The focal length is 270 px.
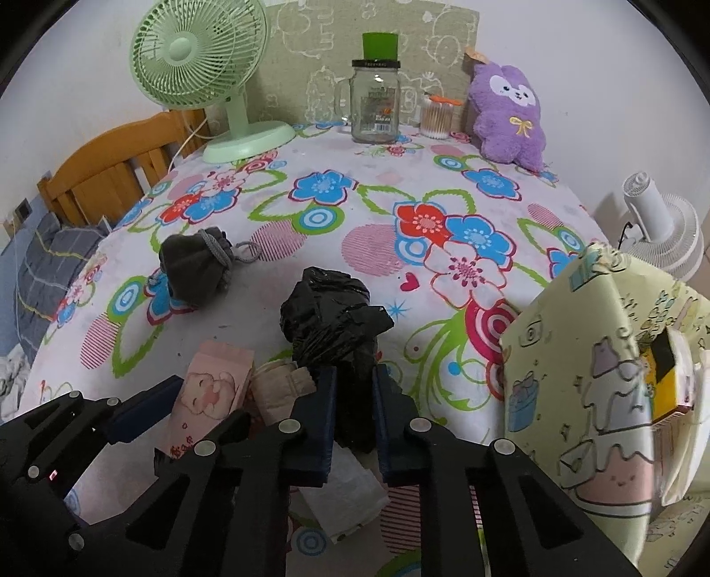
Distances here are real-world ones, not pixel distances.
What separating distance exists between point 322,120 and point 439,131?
0.776 feet

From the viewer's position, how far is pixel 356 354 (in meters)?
0.118

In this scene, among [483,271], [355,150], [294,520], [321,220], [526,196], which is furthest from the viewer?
[355,150]

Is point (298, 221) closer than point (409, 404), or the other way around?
point (409, 404)

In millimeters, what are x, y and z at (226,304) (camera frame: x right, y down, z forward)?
(-94, 0, 189)

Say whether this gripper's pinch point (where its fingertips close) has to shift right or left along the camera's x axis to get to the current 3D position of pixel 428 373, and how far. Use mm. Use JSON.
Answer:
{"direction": "right", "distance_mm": 44}

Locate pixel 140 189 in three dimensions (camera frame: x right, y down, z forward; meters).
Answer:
(-0.632, -0.341, 0.577)

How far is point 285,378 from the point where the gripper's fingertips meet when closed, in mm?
36

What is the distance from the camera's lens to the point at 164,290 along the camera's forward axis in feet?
0.654

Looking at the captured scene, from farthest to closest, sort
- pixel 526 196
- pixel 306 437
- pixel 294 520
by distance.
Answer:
pixel 526 196 → pixel 294 520 → pixel 306 437

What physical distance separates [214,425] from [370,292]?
132 mm

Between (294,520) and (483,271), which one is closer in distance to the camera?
(294,520)

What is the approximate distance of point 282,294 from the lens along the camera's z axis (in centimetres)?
19.2

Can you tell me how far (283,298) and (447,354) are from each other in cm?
11.7

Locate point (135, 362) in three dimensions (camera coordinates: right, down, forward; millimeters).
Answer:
(-166, 45, 157)

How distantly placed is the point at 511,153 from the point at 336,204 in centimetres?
31.0

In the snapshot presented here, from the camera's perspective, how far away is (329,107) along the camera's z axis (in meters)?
0.440

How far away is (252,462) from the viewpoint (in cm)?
6.3

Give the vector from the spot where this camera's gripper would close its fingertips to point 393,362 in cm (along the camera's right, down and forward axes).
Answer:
(2.3, -0.2, 3.0)

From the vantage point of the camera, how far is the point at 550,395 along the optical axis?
3.35 inches

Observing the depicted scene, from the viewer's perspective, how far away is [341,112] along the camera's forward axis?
44.7 centimetres

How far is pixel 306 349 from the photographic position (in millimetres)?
128

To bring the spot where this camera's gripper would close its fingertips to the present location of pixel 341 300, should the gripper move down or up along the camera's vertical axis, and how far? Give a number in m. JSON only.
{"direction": "up", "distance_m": 0.038}

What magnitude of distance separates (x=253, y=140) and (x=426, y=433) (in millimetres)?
459

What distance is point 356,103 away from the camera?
1.061ft

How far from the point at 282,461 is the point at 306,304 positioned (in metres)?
0.083

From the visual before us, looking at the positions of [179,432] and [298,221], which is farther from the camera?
[298,221]
